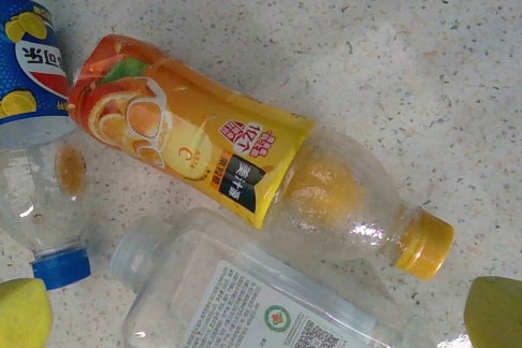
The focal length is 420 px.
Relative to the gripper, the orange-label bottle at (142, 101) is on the left.
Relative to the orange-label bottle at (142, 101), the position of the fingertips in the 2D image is lower.
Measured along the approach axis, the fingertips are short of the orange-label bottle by 5.1 inches.
